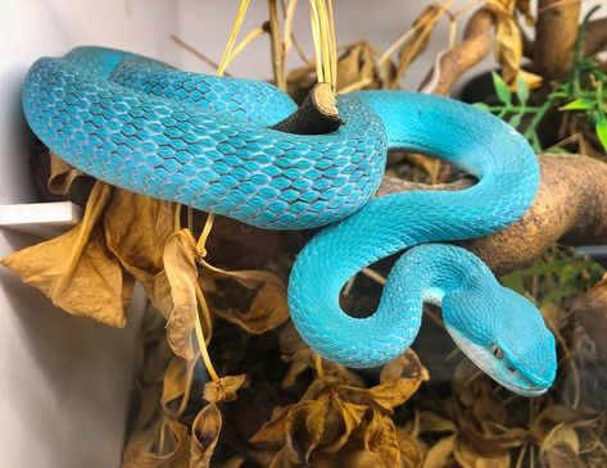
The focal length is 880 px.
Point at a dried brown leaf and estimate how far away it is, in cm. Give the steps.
Location: (181, 291)
Opposite edges: (181, 230), (184, 358)
Size in pixels = √((184 - 181)² + (358 - 230)²) = 128 px
True size ≈ 4.5 cm
Depth = focal length · true size / size in pixels = 880 · 4.5 / 128 = 30.9 cm
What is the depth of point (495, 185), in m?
0.338
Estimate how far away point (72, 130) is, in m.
0.309
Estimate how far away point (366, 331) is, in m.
0.303
